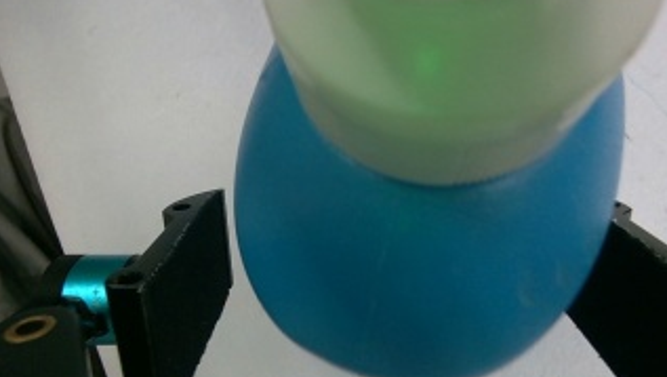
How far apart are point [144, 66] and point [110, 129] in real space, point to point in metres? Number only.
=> 0.044
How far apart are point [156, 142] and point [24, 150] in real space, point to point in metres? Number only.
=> 0.132
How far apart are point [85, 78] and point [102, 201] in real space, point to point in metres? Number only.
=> 0.083
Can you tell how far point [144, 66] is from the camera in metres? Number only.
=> 0.276
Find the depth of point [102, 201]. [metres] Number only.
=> 0.248
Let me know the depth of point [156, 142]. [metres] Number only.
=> 0.257
